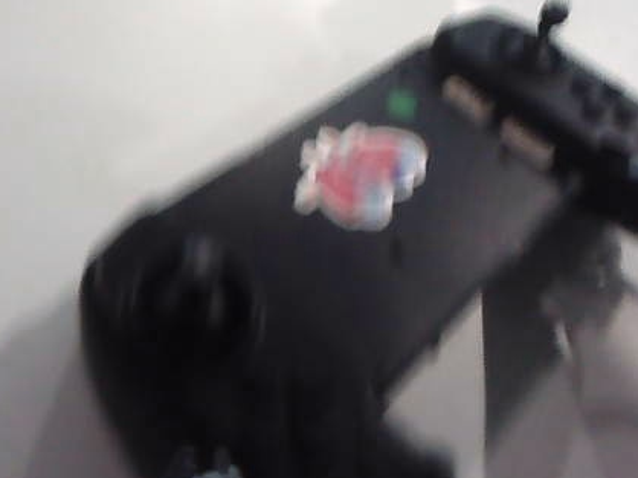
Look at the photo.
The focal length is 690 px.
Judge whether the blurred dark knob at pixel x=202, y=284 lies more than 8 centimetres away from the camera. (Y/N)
Y.
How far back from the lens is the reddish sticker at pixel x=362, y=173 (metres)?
0.22 metres.
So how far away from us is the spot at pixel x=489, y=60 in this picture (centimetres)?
26 centimetres.
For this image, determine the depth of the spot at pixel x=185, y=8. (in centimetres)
27 centimetres.
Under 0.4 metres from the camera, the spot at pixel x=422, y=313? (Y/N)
Y.
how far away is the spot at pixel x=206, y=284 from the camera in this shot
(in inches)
6 inches.
